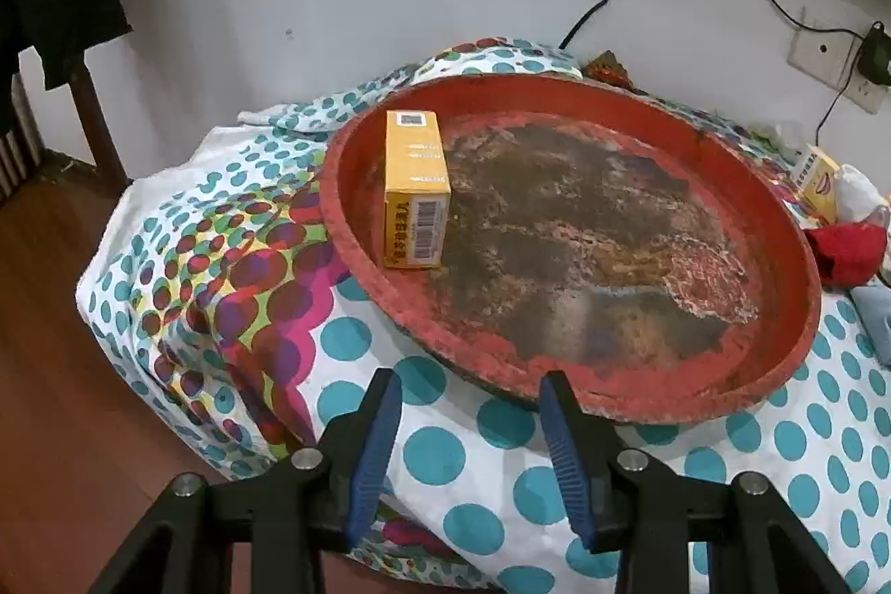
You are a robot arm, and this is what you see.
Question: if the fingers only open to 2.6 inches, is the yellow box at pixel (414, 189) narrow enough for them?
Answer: Yes.

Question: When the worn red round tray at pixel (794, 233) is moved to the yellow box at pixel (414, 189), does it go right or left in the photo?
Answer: Left.

